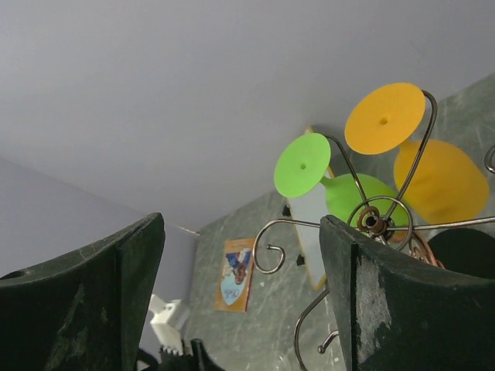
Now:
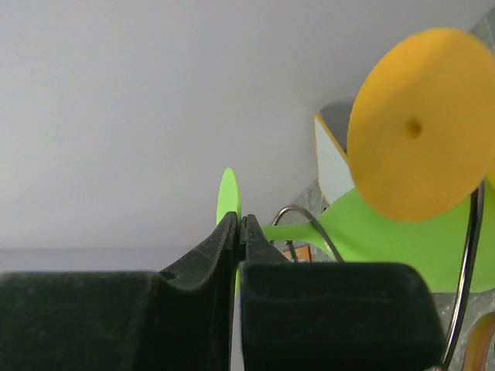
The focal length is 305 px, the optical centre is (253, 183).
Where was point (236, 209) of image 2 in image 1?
moved
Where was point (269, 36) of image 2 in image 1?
[306, 53]
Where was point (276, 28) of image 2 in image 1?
[313, 50]
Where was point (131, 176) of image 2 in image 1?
[140, 118]
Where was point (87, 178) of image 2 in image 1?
[102, 103]
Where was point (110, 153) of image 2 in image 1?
[137, 89]
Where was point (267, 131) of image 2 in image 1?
[267, 126]
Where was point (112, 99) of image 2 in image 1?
[172, 45]
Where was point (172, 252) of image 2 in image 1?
[126, 211]
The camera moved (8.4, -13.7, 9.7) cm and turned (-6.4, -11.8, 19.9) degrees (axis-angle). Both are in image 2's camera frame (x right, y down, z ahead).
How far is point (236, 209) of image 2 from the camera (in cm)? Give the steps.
In image 1: it moved, so can't triangulate
Depth ~ 15.5 cm
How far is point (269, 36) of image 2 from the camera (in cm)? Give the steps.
In image 1: (306, 53)
Lens distortion: small
Without the rotation = (306, 53) rotated by (6.4, 11.8, -19.9) degrees = (318, -19)
Shift in y = -19 - 36 = -55 px
Pixels from centre = -19 - 183 = -202 px
Depth = (focal length * move down - pixels from centre * move ahead) / shift = (305 * (-13.7) - (-202) * 9.7) / (-55) = (-4178.5 - (-1959.4)) / (-55) = -2219.1 / (-55) = 40.3 cm
